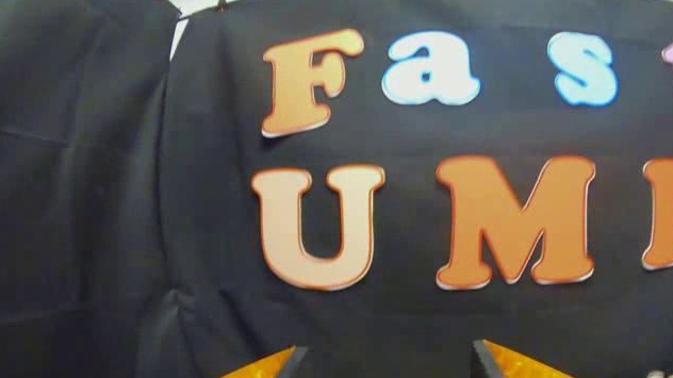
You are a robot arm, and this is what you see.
- which is nearer, pixel (384, 374) or pixel (160, 192)
= pixel (384, 374)
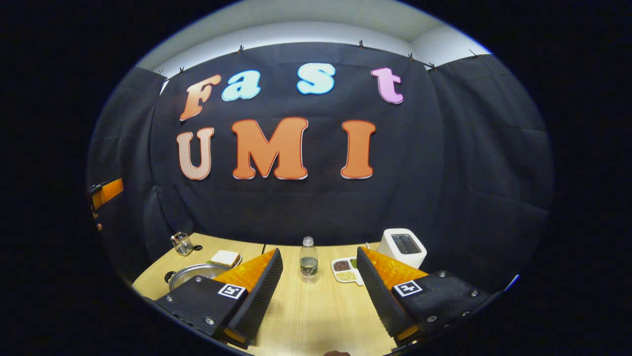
- which is nearer, the white toaster located at (405, 247) or pixel (299, 136)
= white toaster located at (405, 247)
